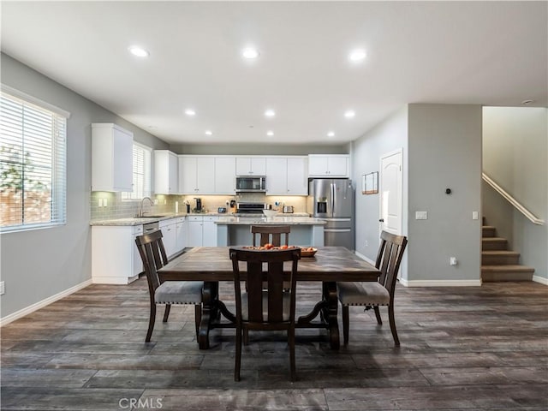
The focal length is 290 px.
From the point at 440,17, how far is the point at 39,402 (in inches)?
149

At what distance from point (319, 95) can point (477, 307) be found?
3.21m

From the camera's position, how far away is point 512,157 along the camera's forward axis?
4879mm

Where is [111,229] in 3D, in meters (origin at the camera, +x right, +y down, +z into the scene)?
(-2.35, 0.34, 4.16)

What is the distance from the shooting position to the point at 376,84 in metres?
3.43

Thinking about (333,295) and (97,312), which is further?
(97,312)

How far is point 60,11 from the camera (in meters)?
2.15

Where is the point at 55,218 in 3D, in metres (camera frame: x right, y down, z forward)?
(-2.64, 0.16, 3.47)

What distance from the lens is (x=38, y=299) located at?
10.5 feet

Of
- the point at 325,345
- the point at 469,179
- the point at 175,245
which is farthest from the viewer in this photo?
the point at 175,245

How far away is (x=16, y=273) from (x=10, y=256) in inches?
8.0

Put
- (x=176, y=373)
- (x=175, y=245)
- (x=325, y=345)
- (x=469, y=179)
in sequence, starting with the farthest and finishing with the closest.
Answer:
(x=175, y=245) → (x=469, y=179) → (x=325, y=345) → (x=176, y=373)

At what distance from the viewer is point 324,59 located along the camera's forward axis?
283 centimetres

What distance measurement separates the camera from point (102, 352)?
2.31m

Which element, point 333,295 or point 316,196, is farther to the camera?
point 316,196

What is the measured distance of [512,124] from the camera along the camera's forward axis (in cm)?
487

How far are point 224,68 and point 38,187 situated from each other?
246 centimetres

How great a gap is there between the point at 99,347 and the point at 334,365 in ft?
6.28

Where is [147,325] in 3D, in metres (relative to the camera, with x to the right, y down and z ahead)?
(-1.23, 1.17, 2.80)

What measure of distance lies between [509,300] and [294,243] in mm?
2976

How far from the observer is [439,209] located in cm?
421

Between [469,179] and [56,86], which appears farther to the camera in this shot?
[469,179]

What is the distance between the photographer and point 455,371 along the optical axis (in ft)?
6.87
